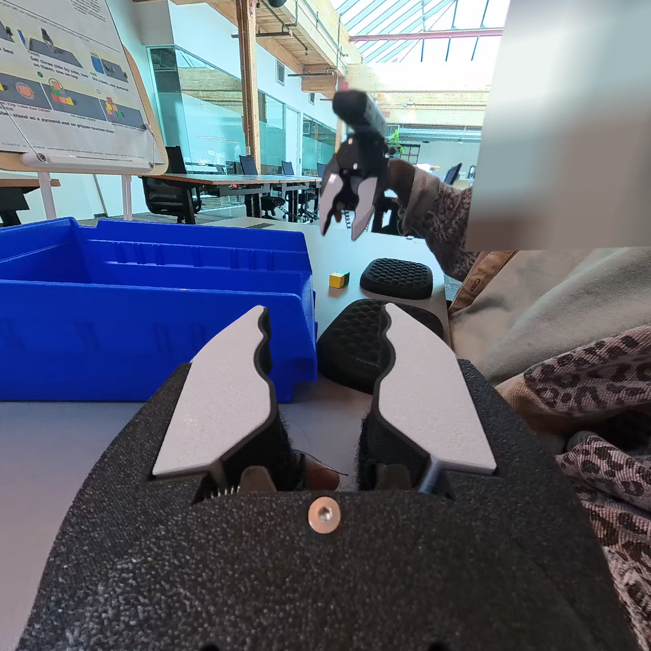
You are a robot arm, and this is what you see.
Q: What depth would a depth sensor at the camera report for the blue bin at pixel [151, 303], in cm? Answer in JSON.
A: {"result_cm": 16.2}
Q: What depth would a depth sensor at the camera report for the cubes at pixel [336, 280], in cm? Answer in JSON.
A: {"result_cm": 45.7}
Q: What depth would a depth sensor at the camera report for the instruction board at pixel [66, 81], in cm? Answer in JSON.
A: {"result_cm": 43.9}
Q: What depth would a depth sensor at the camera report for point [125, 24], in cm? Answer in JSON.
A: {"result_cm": 388.1}
